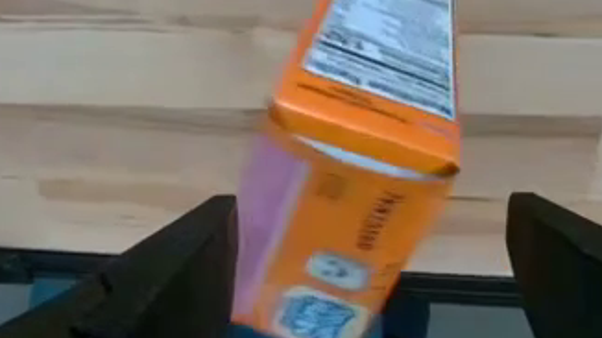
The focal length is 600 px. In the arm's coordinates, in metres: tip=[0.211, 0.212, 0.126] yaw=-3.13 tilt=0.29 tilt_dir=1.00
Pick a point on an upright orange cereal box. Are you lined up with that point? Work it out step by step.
Upright orange cereal box: pixel (357, 159)
Spot straight below the gripper: (388, 164)
Offset right in the picture ≈ -0.007 m
Offset up in the picture ≈ 0.001 m
Picture right, in the arm's axes = (cos(yaw), sin(yaw)) = (cos(-3.13), sin(-3.13)) = (-1.000, -0.012)
Picture up, in the arm's axes = (-sin(yaw), cos(yaw)) = (0.012, -1.000)
Move = offset right × picture right + offset up × picture up = -0.007 × (-1.000, -0.012) + 0.001 × (0.012, -1.000) = (0.007, -0.001) m
Target = tip + move = (0.211, 0.212) + (0.007, -0.001) = (0.218, 0.211) m
Distance to move = √(0.007² + (-0.001)²) = 0.007 m
Lined up (within 0.02 m)? 0.007 < 0.02, so yes
